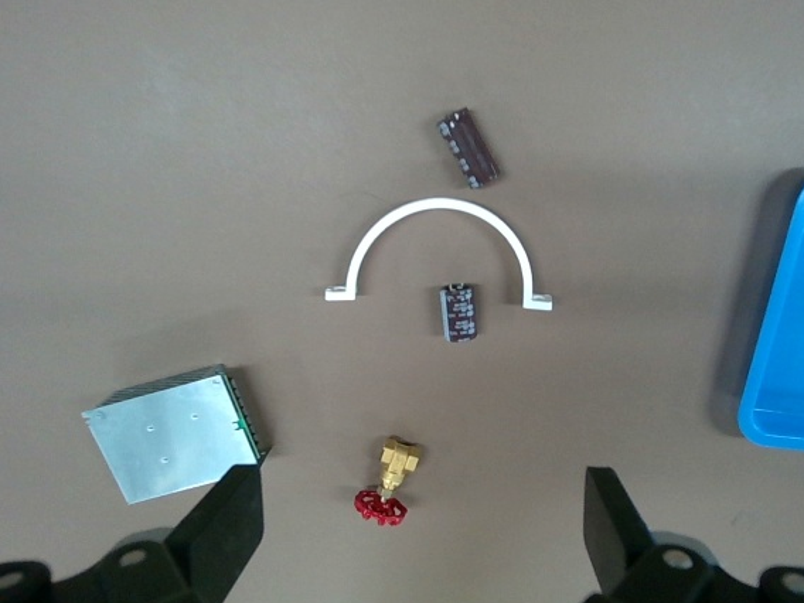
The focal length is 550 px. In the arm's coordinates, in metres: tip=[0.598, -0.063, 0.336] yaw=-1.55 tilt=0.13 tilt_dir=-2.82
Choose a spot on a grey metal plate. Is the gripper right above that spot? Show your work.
Grey metal plate: at (170, 432)
Going straight down, the gripper lands at: (431, 279)
Gap right in the image: about -0.236 m
Gap up in the image: about -0.126 m
Image right, in the arm's axes = (cos(yaw), sin(yaw)) = (cos(-1.55), sin(-1.55)) = (0.021, -1.000)
Image up, in the arm's axes = (-sin(yaw), cos(yaw)) = (1.000, 0.021)
Move = gap right * image right + gap up * image up = -0.236 * (0.021, -1.000) + (-0.126) * (1.000, 0.021) = (-0.131, 0.233) m
Goal = tip + move = (0.598, -0.063) + (-0.131, 0.233) = (0.467, 0.170) m
Length of the move = sqrt((-0.131)^2 + 0.233^2) = 0.267 m
Lined up (within 0.02 m)? 0.267 >= 0.02, so no
